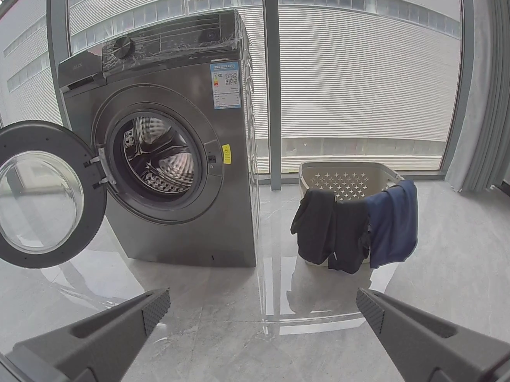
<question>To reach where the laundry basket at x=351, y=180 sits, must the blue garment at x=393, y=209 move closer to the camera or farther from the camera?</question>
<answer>farther</answer>
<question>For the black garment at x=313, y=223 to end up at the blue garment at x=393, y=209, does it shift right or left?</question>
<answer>right</answer>
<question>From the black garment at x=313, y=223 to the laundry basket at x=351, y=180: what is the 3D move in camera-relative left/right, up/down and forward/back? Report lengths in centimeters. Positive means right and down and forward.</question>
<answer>+23.9, -14.2, +23.3</answer>
